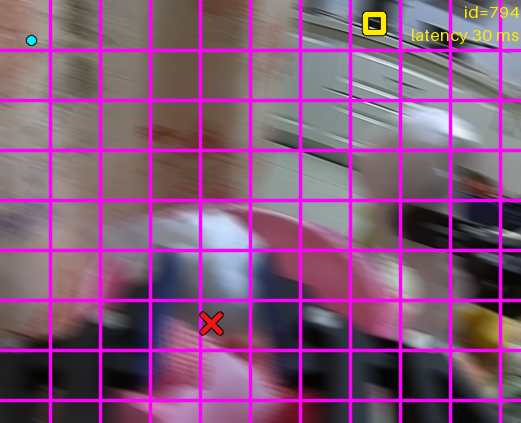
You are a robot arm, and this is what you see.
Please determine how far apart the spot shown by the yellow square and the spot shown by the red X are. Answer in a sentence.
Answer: Taking depth into account, the spot shown by the yellow square and the spot shown by the red X are 1880 mm apart.
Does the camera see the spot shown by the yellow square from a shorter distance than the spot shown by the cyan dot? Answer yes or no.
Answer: No.
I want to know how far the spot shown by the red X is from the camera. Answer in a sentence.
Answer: The spot shown by the red X has a depth from the camera of 112 mm.
